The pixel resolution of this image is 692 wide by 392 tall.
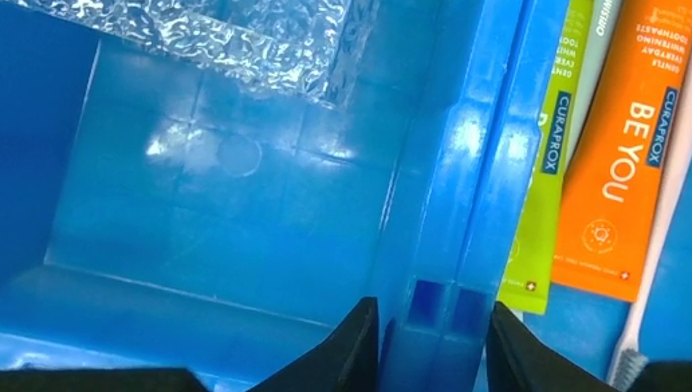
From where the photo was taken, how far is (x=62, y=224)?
255 mm

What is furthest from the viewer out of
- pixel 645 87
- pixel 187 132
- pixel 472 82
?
pixel 187 132

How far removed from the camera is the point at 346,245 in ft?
0.817

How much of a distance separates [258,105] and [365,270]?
0.082 metres

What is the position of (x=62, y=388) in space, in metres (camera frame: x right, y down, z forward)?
(-0.017, 0.011, 0.038)

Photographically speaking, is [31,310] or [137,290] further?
[137,290]

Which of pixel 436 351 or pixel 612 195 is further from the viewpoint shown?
pixel 612 195

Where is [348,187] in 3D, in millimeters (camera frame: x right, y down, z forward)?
(2, -4, 248)

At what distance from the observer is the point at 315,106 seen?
9.72 inches

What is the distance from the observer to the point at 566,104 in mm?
220

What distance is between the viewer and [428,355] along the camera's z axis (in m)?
0.121

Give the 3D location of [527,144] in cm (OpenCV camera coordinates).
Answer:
(3.8, -1.1, 11.9)

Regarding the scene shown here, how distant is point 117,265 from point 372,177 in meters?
0.109

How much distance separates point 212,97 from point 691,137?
20.2 centimetres

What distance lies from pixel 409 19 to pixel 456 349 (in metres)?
0.158

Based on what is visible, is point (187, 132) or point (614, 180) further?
point (187, 132)

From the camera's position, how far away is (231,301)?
25.5 centimetres

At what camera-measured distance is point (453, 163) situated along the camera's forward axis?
0.121 meters

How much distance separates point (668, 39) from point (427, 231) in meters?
0.165

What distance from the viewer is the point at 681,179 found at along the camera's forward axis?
230mm

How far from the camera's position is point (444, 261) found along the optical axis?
4.77 inches

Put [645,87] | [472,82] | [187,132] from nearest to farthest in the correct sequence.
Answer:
[472,82] < [645,87] < [187,132]

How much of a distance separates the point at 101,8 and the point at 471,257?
0.151m
